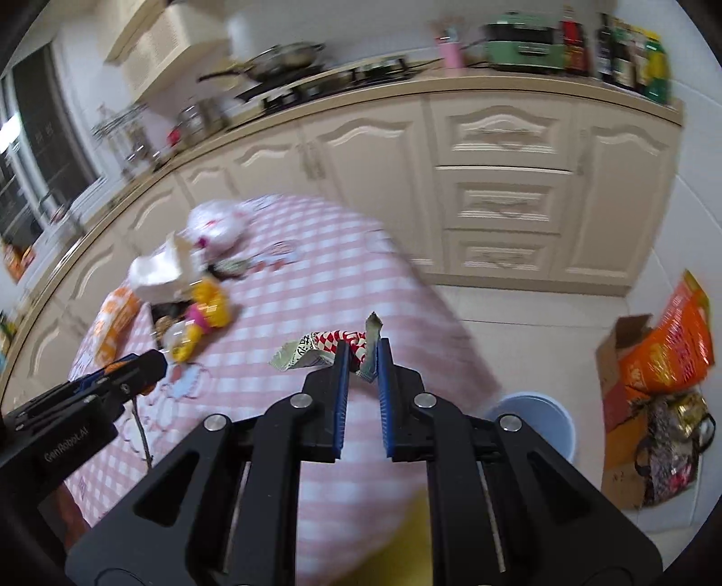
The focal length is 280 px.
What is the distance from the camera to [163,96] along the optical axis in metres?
1.27

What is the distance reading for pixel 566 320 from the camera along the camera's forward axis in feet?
2.73

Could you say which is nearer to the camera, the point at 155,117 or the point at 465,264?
the point at 465,264

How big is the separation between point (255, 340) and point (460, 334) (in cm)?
18.0

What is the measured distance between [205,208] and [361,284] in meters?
0.27

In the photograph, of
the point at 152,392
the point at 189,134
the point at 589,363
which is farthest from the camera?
the point at 189,134

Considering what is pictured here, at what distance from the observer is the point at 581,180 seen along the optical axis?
0.58 metres

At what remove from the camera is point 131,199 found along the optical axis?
0.89 m

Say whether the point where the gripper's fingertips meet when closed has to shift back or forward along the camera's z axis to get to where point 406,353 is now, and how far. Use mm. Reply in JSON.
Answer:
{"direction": "forward", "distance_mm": 41}

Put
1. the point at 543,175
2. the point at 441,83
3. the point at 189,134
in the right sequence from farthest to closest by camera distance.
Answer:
1. the point at 189,134
2. the point at 543,175
3. the point at 441,83

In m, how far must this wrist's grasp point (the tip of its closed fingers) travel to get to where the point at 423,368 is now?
0.06

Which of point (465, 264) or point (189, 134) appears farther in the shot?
point (189, 134)

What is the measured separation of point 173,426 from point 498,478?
22.6 centimetres

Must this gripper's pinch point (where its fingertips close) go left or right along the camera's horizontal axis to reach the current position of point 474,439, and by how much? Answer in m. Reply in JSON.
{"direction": "right", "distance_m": 0.031}

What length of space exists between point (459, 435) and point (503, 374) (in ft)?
2.92

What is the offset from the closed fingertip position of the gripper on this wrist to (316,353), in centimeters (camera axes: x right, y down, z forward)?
(-2.4, 0.1, 0.2)

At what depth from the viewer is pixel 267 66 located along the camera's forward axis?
0.82 meters

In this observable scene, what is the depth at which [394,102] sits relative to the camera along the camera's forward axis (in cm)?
63.8

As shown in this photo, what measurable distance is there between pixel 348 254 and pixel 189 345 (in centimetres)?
16.7

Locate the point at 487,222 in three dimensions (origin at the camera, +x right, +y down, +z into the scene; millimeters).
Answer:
(398, -173, 818)

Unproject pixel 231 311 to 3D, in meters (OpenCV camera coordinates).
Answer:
(-0.124, 0.032, 0.241)

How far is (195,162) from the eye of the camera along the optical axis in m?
1.01

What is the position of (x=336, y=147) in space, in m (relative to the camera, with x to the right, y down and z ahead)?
(-0.081, -0.404, 0.798)

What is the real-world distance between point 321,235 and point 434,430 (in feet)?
0.80

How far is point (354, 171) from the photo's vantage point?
33.34 inches

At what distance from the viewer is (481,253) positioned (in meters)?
0.92
